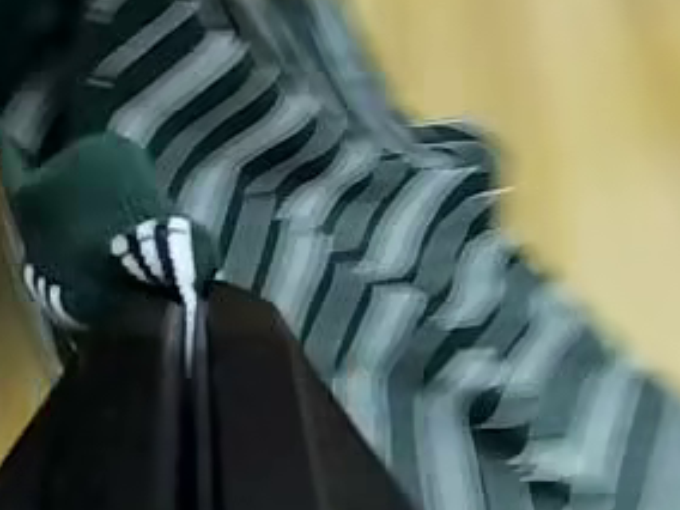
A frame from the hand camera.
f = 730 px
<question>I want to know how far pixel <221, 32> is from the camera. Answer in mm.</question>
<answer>Close to 238 mm.</answer>
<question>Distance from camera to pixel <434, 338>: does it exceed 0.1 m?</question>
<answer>Yes.</answer>
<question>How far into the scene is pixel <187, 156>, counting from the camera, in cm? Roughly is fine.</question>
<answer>The camera is 21 cm from pixel <187, 156>.</answer>
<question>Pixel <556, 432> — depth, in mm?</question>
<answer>That's 262 mm.</answer>
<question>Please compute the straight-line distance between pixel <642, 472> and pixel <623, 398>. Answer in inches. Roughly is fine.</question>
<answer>roughly 1 in</answer>
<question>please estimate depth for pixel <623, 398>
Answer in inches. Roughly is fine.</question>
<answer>About 12 in.</answer>
